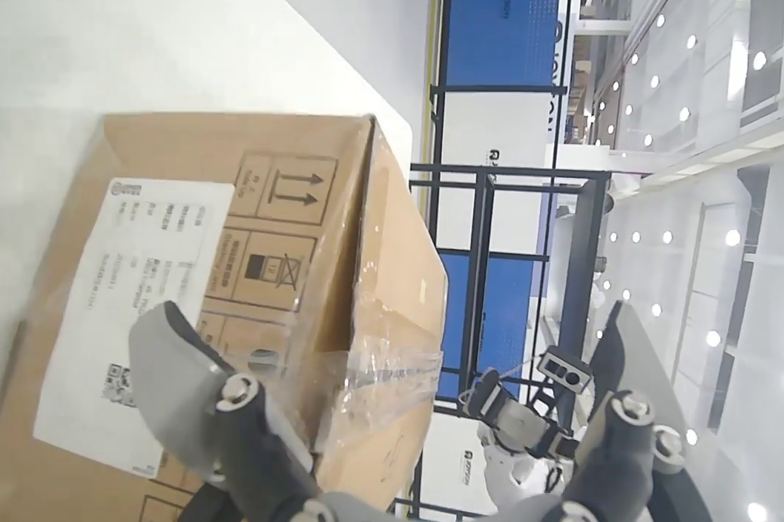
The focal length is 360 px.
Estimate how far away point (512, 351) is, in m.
3.308
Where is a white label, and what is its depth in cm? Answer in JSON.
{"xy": [153, 240], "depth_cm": 16.2}
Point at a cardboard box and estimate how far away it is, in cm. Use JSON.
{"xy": [328, 273], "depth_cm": 15.0}
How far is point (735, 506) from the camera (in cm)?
476.2
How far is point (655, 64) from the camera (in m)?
4.928
